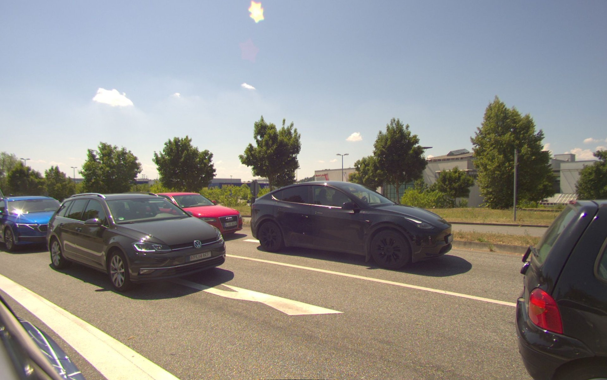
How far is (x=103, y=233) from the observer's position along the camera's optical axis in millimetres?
4896

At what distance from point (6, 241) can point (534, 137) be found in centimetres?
2877

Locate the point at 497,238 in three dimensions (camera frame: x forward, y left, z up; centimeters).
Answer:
(779, -492, -120)

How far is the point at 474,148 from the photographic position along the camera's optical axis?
2561 centimetres

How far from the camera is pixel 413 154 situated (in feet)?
92.4

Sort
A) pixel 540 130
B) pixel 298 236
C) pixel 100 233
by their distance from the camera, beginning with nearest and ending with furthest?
pixel 100 233, pixel 298 236, pixel 540 130

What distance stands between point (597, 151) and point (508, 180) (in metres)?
18.9

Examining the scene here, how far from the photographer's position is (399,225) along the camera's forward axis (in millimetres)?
5571

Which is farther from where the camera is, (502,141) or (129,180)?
(129,180)

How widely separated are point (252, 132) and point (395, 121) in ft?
43.8

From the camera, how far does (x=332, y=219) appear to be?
6243 millimetres

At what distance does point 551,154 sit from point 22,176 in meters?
57.7

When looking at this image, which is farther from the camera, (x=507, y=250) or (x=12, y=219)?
(x=12, y=219)

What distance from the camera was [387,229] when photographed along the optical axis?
18.8ft

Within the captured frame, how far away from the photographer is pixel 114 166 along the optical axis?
133 ft

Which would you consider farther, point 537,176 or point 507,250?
point 537,176

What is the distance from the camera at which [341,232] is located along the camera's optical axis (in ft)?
20.4

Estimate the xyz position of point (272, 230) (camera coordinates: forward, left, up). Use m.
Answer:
(7.40, 0.62, -0.95)

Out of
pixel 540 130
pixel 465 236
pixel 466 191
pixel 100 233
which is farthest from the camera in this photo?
pixel 466 191

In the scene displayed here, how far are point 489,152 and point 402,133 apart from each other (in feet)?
26.5

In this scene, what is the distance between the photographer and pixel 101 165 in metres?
40.7

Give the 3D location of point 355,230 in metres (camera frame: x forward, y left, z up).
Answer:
(6.00, -1.09, -0.77)

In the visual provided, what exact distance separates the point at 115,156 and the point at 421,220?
45.1 m
